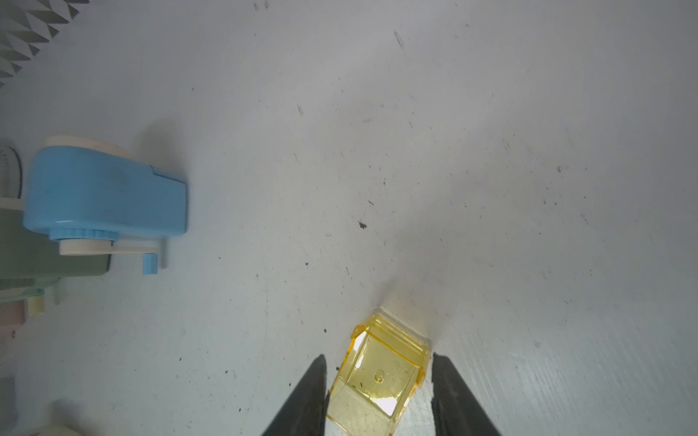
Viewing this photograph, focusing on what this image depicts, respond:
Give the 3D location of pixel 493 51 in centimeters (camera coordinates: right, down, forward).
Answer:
(9.5, -11.3, 17.2)

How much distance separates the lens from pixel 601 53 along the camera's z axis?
0.502ft

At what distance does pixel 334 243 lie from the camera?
0.19m

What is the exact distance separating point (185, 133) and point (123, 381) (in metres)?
0.24

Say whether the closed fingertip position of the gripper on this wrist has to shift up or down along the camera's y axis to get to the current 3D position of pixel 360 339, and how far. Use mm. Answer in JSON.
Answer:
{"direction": "down", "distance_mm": 22}

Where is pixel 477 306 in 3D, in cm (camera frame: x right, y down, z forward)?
(7.6, 5.0, 15.7)

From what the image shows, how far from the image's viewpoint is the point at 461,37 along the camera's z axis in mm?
180

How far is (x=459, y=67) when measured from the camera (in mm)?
177

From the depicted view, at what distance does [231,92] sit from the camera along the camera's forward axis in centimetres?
24.0

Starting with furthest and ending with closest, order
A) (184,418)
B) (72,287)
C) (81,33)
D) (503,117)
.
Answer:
(81,33) → (72,287) → (184,418) → (503,117)

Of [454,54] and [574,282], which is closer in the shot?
[574,282]

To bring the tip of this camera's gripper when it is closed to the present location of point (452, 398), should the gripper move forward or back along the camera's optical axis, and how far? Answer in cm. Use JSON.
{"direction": "back", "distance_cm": 2.5}

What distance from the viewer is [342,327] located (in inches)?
7.08

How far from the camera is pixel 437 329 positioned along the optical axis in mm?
162

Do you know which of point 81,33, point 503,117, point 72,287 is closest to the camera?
point 503,117

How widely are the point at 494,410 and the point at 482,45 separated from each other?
0.23m

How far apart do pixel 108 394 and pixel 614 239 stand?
434 millimetres

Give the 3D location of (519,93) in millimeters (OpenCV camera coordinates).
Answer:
(108, -81, 164)

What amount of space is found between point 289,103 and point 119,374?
0.30 metres

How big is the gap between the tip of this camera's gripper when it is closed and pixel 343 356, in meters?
0.09

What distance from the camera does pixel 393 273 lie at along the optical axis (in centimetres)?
17.4

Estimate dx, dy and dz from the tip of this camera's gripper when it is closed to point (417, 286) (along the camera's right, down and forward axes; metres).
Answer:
(0.036, -0.010, 0.074)

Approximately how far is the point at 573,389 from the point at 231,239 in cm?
25.9

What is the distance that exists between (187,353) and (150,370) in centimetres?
4.9

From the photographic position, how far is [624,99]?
14.7 cm

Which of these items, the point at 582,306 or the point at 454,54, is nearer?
the point at 582,306
